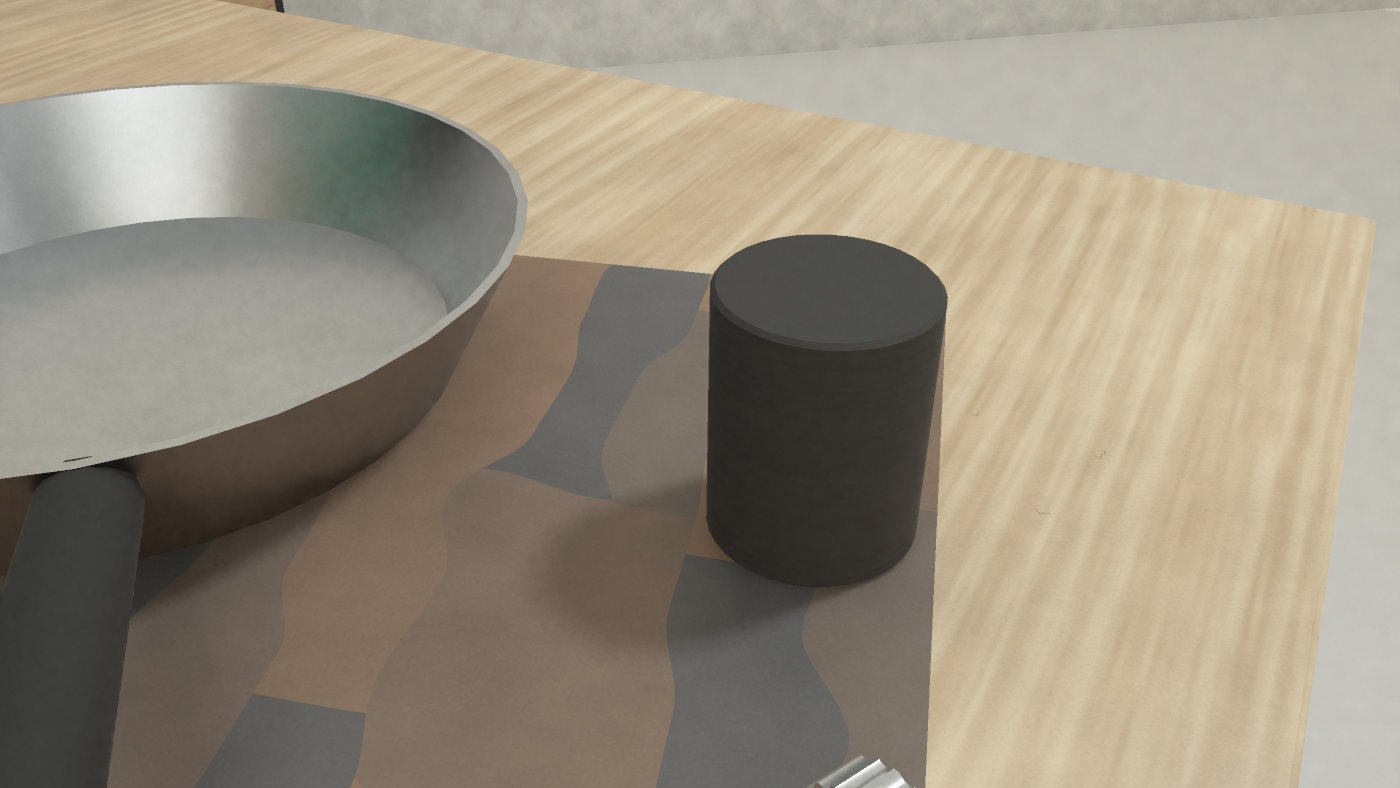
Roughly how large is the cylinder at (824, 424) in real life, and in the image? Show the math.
Physical size ≈ 8.3 cm
Opposite edges: (819, 586), (830, 235)
Size in pixels = √((830 - 819)² + (586 - 235)²) = 351 px
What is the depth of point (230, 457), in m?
0.277
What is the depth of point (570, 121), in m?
0.543
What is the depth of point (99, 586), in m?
0.219
